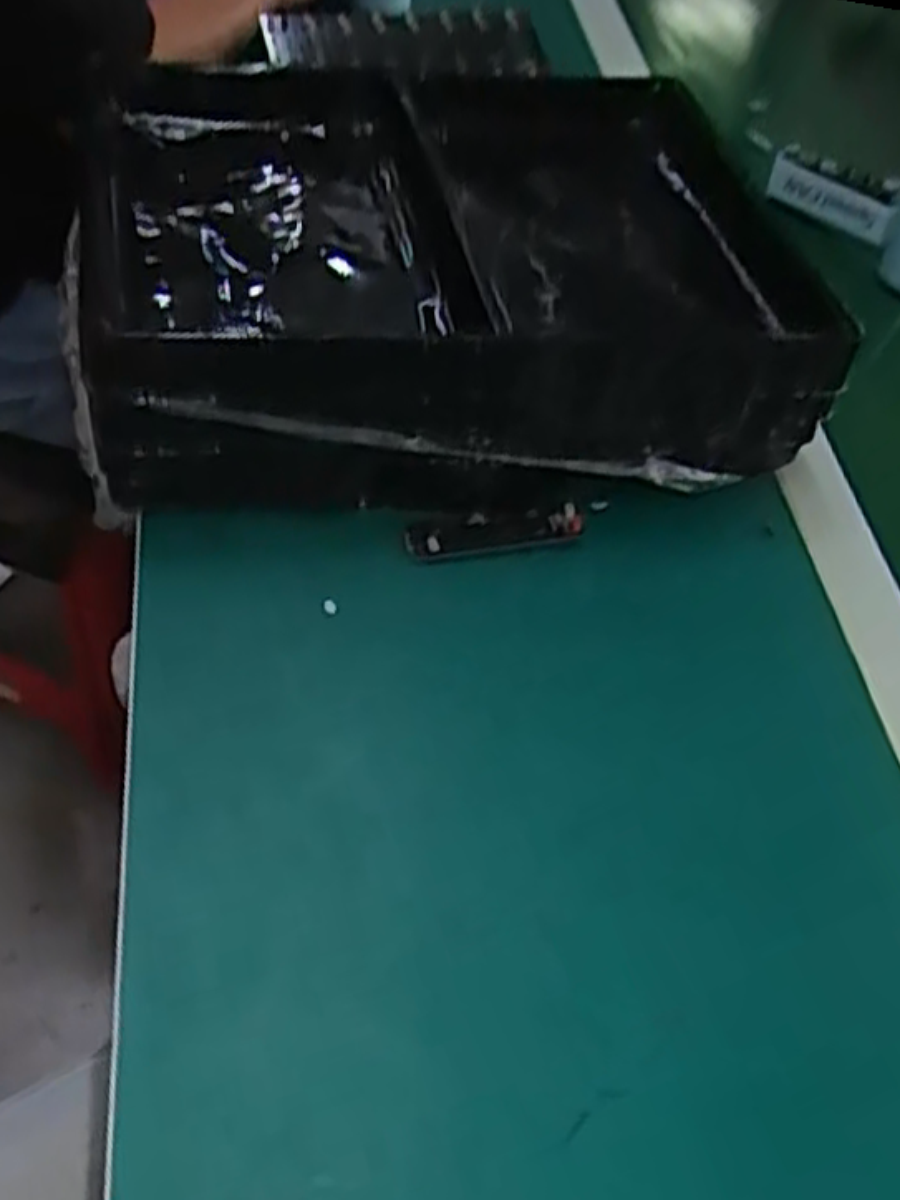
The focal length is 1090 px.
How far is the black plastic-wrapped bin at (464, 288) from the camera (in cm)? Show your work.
Endpoints: (76, 323), (857, 323)
True size: about 44.3 cm
Apparent size = 857 - 76 = 781 px
Distance from the camera = focal length * true size / apparent size = 1090 * 44.3 / 781 = 61.8 cm
